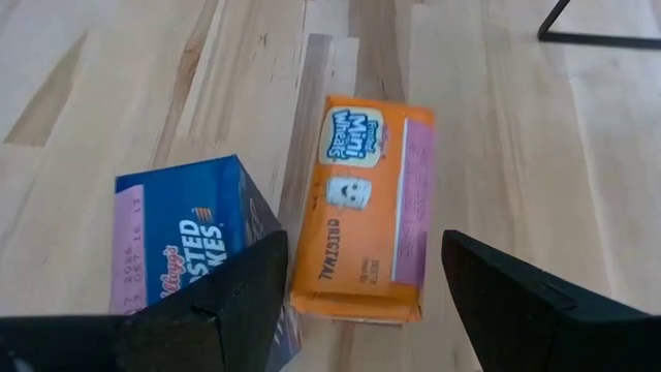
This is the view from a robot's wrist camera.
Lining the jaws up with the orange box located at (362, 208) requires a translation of three millimetres left and fourteen millimetres up.
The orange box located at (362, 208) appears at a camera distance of one hundred two millimetres.
